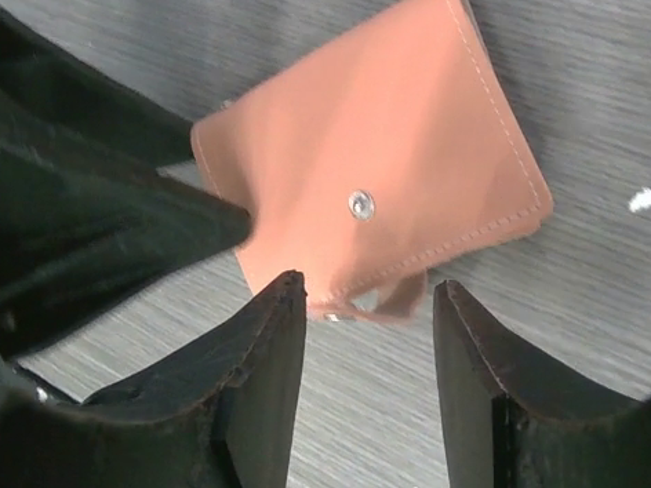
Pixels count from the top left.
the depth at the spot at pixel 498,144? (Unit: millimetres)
156 millimetres.
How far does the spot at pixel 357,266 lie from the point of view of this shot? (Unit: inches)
7.2 inches.
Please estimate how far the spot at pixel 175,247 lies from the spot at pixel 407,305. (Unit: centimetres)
7.5 centimetres.
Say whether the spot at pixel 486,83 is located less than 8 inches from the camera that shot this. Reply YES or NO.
YES.
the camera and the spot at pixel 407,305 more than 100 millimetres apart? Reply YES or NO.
YES.
